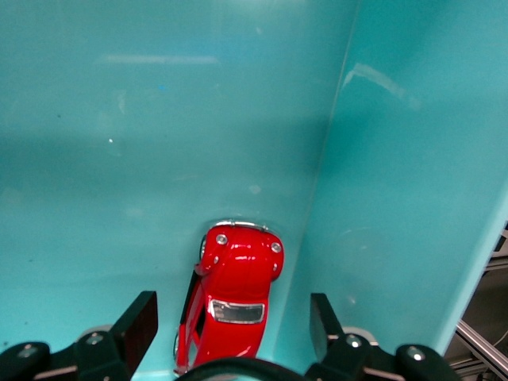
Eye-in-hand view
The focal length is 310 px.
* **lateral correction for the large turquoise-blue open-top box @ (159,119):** Left
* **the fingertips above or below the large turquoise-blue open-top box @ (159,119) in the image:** Below
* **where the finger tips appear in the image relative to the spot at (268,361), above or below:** Above
